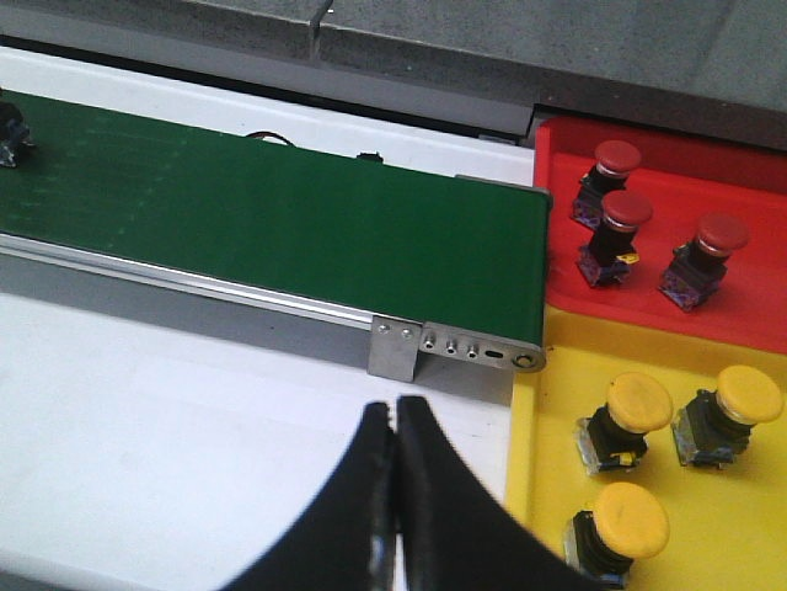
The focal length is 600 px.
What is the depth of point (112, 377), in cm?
42.5
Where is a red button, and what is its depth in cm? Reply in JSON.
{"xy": [627, 208], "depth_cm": 46.1}
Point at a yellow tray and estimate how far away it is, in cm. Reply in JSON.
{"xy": [728, 514], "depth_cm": 39.1}
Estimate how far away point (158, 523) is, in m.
0.364
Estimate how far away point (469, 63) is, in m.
0.570
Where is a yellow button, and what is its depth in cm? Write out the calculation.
Position in the image: (630, 517)
Endpoints: (594, 520), (667, 520)
Size in pixels = 667 - 594 = 73 px
True size ≈ 3.6 cm
Distance from the camera = focal length · true size / size in pixels = 600 · 3.6 / 73 = 29.6 cm
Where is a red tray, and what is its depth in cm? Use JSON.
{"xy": [692, 177], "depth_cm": 61.1}
